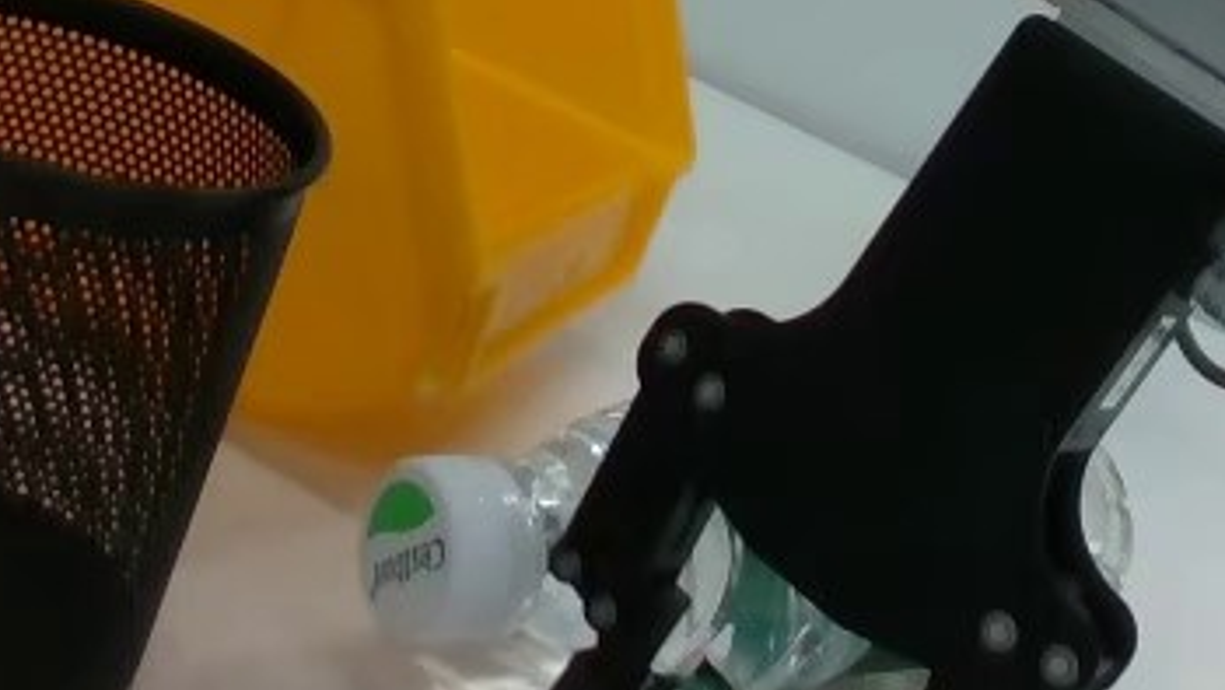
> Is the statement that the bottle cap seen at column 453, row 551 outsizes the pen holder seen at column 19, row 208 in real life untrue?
yes
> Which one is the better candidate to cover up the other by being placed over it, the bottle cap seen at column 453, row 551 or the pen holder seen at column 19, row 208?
the pen holder
